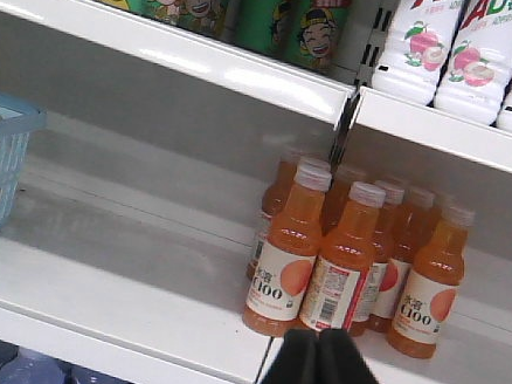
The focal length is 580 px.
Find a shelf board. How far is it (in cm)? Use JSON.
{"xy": [310, 94], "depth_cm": 47.8}
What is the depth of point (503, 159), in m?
0.472
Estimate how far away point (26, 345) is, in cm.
55.8
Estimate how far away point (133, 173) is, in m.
0.868
